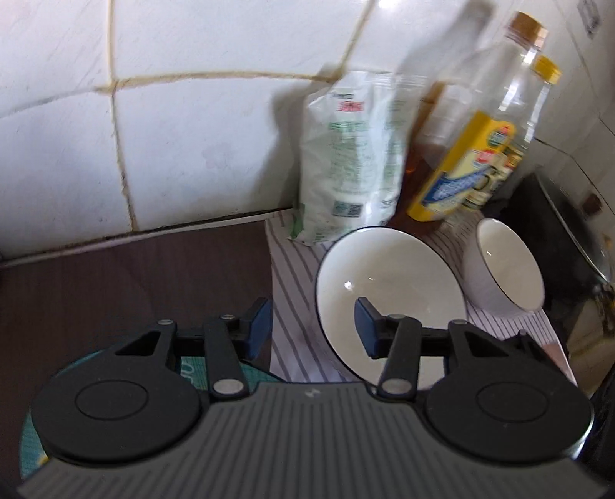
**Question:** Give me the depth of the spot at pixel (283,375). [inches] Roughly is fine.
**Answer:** About 7 inches

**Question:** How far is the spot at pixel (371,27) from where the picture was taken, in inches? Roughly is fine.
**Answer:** About 6 inches

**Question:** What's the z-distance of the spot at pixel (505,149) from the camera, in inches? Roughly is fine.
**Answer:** About 10 inches

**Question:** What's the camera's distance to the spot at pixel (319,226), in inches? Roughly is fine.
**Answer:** About 10 inches

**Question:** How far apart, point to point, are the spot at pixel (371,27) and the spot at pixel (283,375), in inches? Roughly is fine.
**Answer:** About 10 inches

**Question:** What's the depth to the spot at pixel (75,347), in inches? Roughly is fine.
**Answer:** About 6 inches

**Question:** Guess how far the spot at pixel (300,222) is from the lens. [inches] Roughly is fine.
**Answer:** About 10 inches

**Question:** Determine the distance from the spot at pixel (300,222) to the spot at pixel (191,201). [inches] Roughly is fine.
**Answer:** About 4 inches

